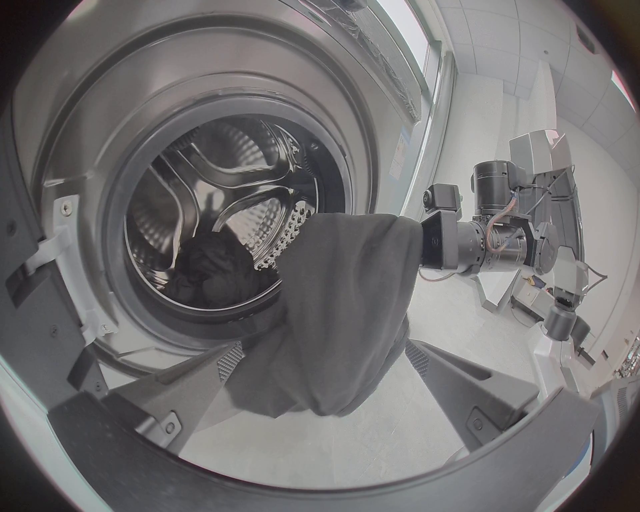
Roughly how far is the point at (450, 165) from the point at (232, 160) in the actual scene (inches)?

Measured in 3D, the distance from the point at (450, 165) to the point at (232, 160) is 94.5 inches.

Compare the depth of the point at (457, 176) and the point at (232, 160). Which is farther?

For the point at (457, 176) versus the point at (232, 160), the deeper object is the point at (457, 176).

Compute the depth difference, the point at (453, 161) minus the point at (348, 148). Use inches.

Along the optical axis, the point at (453, 161) lies beyond the point at (348, 148) by 55.6 inches.

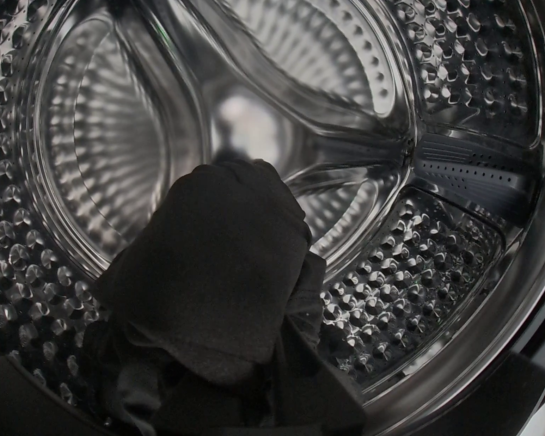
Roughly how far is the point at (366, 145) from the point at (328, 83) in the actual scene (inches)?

Measured in 3D, the distance from the point at (366, 145) to the point at (328, 83) is 3.6 inches.

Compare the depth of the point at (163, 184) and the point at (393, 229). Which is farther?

For the point at (163, 184) versus the point at (393, 229), the deeper object is the point at (393, 229).

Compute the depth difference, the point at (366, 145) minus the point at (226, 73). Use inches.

Along the optical axis, the point at (366, 145) lies beyond the point at (226, 73) by 3.5 inches.

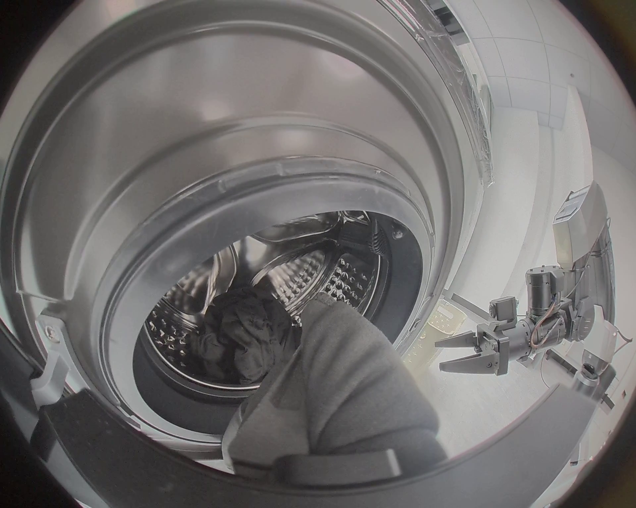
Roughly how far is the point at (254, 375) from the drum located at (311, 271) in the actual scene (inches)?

Measured in 3D, the distance from the point at (254, 375) to the drum located at (311, 271) is 12.6 inches.

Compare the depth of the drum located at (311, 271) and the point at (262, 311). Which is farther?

For the drum located at (311, 271) versus the point at (262, 311), the deeper object is the drum located at (311, 271).

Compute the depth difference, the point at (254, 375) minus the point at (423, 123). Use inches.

Along the optical axis, the point at (254, 375) lies beyond the point at (423, 123) by 5.7 inches.

